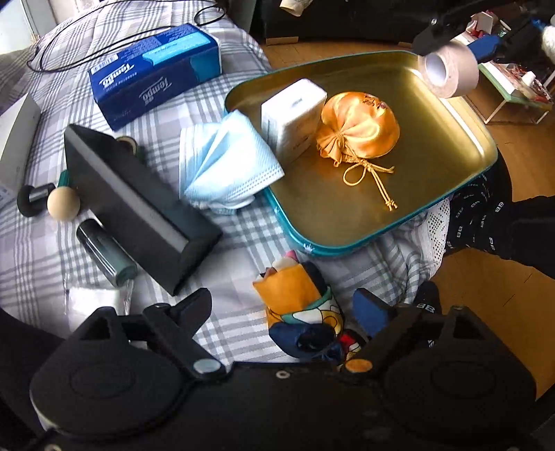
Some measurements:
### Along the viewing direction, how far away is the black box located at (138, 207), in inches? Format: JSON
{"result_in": 5.8}

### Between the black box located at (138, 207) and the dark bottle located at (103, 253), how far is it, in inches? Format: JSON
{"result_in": 2.8}

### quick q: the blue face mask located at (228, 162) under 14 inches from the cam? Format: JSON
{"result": true}

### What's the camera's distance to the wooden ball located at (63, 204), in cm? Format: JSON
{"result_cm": 18.4}

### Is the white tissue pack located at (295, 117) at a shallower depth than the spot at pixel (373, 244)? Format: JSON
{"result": true}

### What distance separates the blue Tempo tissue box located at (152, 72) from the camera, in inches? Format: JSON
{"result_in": 8.6}

